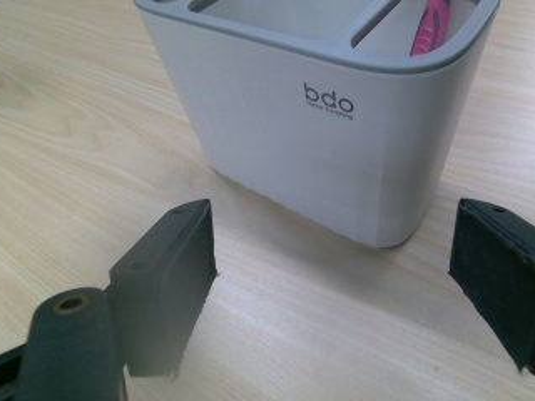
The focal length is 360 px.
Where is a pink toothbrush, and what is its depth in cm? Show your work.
Location: (432, 19)
Endpoints: (420, 25), (446, 33)
Size in the image = √((446 − 420)² + (33 − 25)²) = 27 px
Actual size ≈ 1.1 cm
Distance = focal length × actual size ÷ size in the image = 360 × 1.1 ÷ 27 = 14.7 cm
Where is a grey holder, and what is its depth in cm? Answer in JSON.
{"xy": [325, 117], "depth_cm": 13.6}
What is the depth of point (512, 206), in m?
0.206
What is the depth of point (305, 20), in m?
0.202
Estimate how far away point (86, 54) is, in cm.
37.6
